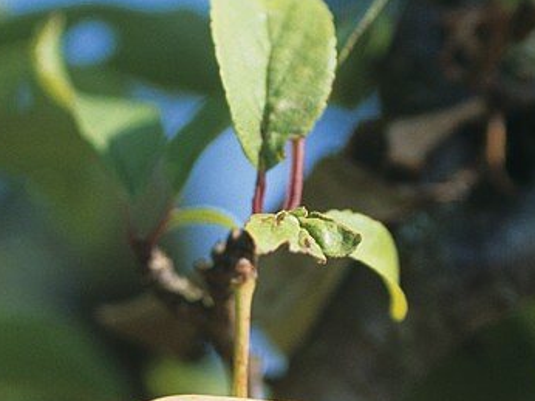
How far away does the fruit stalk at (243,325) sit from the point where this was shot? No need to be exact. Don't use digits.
Twenty centimetres.

